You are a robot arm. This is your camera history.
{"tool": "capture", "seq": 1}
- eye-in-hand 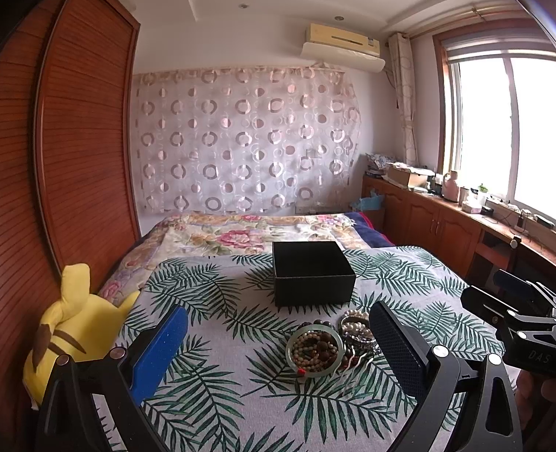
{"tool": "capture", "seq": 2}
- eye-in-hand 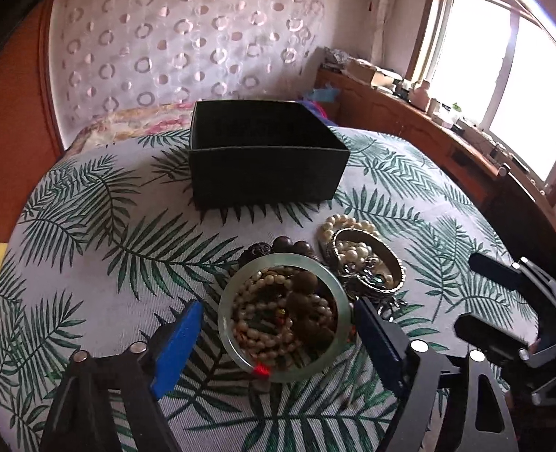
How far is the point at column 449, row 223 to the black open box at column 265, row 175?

around 0.25 m

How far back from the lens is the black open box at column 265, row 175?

around 0.17 m

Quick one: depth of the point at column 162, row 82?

around 1.43 m

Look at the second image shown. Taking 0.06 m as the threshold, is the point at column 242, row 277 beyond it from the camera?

yes

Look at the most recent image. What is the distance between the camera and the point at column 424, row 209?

around 0.24 m

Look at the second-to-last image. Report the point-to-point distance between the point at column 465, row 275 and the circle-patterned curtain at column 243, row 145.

around 2.11 m

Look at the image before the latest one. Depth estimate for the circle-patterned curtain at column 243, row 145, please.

around 2.05 m

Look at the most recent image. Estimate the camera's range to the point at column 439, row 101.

around 1.10 m

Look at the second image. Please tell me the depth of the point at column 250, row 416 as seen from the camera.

around 0.09 m

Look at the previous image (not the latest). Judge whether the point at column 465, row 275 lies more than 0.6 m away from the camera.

yes

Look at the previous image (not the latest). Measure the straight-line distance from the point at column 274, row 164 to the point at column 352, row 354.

around 2.07 m

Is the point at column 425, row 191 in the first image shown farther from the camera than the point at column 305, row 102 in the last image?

yes

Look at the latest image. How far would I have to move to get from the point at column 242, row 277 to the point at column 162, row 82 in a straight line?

around 2.04 m

